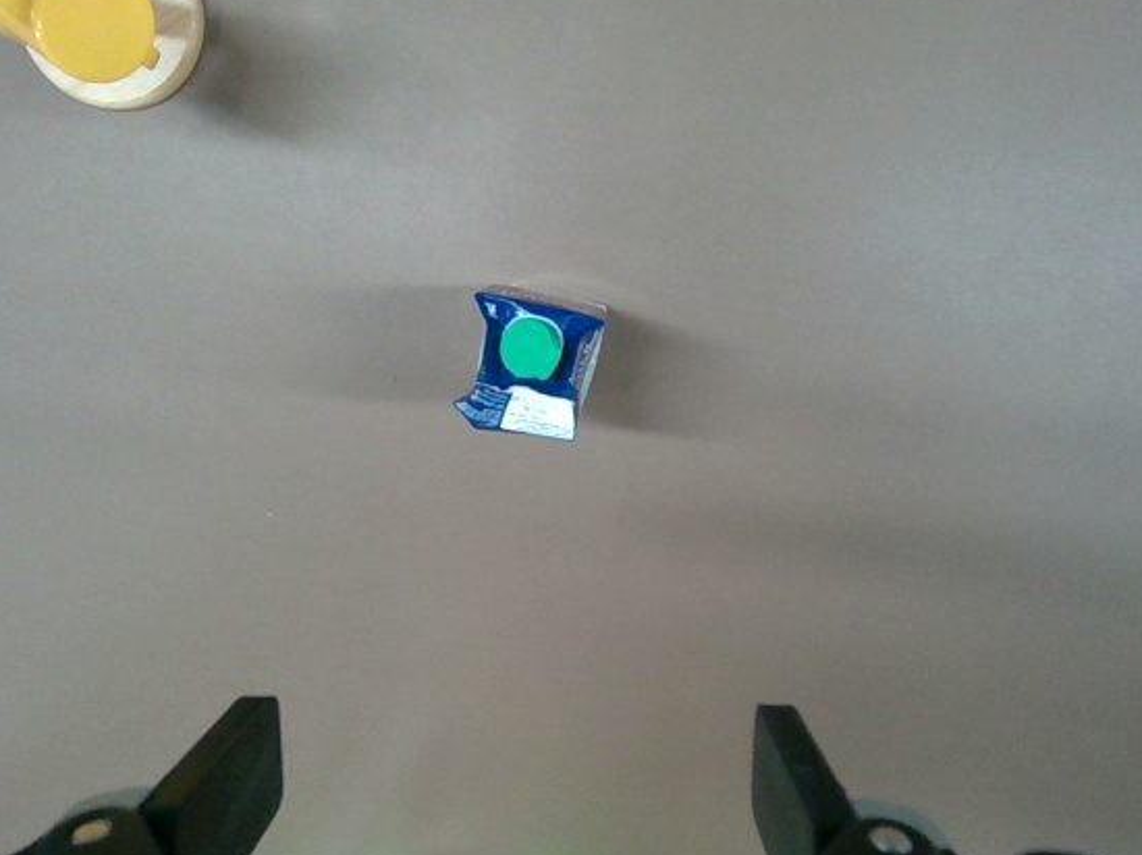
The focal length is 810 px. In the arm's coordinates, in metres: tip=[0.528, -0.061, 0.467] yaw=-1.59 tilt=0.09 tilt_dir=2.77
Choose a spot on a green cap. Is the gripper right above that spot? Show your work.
Green cap: at (532, 341)
Going straight down, the gripper lands at: (575, 417)
Offset right in the picture ≈ -0.017 m
Offset up in the picture ≈ 0.070 m
Picture right, in the arm's axes = (cos(yaw), sin(yaw)) = (cos(-1.59), sin(-1.59)) = (-0.019, -1.000)
Picture up, in the arm's axes = (-sin(yaw), cos(yaw)) = (1.000, -0.019)
Move = offset right * picture right + offset up * picture up = -0.017 * (-0.019, -1.000) + 0.070 * (1.000, -0.019) = (0.070, 0.016) m
Goal = tip + move = (0.528, -0.061) + (0.070, 0.016) = (0.598, -0.045) m
Distance to move = sqrt(0.070^2 + 0.016^2) = 0.072 m
Lined up (within 0.02 m)? 0.072 >= 0.02, so no
